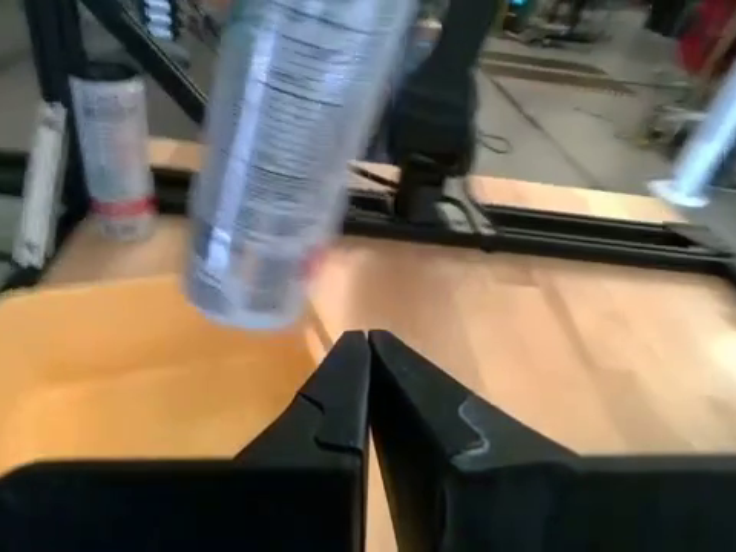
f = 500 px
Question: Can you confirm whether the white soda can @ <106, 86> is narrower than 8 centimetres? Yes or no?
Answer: Yes

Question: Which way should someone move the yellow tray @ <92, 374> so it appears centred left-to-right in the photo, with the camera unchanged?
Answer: Right

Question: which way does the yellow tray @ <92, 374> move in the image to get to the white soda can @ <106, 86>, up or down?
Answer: Up

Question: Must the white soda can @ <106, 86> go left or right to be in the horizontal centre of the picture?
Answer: Right

